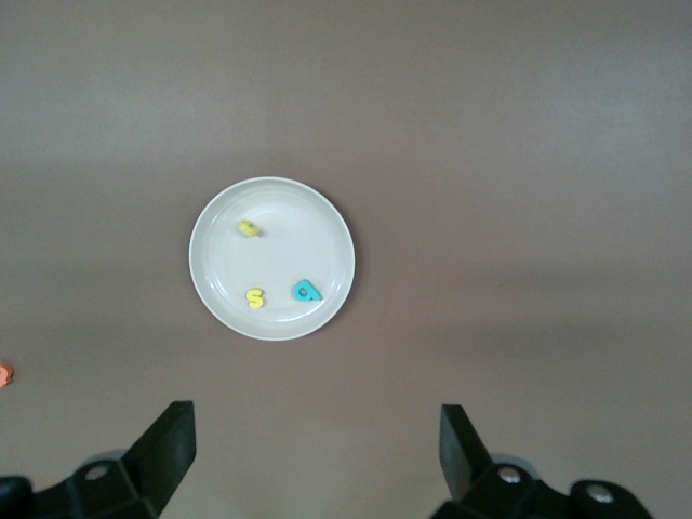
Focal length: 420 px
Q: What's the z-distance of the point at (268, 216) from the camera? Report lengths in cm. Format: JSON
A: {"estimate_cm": 50.8}
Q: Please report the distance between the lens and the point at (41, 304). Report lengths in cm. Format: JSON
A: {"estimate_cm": 54.6}
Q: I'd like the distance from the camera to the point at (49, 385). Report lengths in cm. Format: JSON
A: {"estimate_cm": 56.9}
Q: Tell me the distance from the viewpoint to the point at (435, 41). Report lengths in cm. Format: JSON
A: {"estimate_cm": 46.6}
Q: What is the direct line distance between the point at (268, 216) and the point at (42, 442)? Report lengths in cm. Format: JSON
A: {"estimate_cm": 46.5}
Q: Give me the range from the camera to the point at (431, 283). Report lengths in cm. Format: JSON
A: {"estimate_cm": 52.0}
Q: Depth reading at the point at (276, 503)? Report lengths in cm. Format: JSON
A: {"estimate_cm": 59.2}
